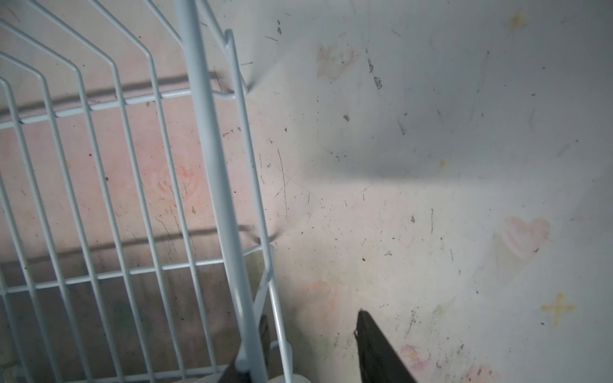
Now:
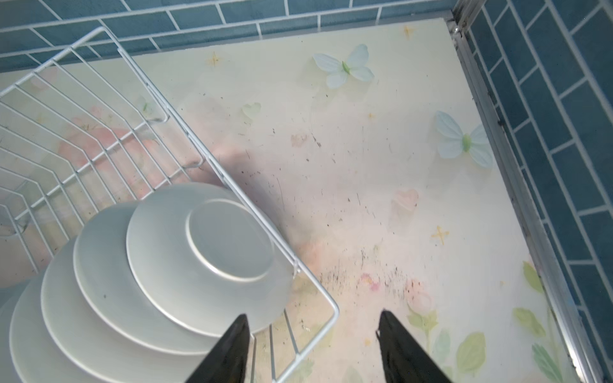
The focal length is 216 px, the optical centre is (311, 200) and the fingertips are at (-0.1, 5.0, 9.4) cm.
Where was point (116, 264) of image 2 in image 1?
out of view
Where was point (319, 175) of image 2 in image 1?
[365, 157]
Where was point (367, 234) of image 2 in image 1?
[429, 286]
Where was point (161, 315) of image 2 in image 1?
out of view
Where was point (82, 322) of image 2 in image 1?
out of view
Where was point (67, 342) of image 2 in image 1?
out of view
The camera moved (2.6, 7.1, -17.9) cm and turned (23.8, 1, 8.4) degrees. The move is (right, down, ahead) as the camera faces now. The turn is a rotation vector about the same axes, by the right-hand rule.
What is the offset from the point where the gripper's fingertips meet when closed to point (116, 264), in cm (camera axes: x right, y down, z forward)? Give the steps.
In image 1: out of view, so can't triangulate
Depth by eye ~ 17.1 cm
Right of the camera ~ -15.6 cm
Down from the camera ~ 4.7 cm
Offset = (right, down, depth) - fingertips = (-15.6, 4.7, 17.1) - (-0.1, 5.0, 9.4) = (-15.5, -0.3, 7.7) cm
Between the fingers? no
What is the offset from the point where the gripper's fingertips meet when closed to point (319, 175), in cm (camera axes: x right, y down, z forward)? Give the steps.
In image 1: (365, 157)
Lens distortion: small
Corrected for the turn = (365, 157) rotated by (-23.8, -1, -8.4) degrees = (361, 240)
Parallax in y = 240 - 175 = 65 px
Pixels from centre = 240 - 200 = 40 px
Depth = (focal length * move down - pixels from centre * move ahead) / parallax = (216 * 7.1 - 40 * (-17.9)) / 65 = (1533.6 - (-716)) / 65 = 2249.6 / 65 = 34.6 cm
Right of the camera ~ 1.2 cm
Down from the camera ~ -3.8 cm
Offset = (right, down, depth) - fingertips = (1.2, -3.8, 34.6) - (-0.1, 5.0, 9.4) = (1.3, -8.8, 25.2) cm
Between the fingers? no
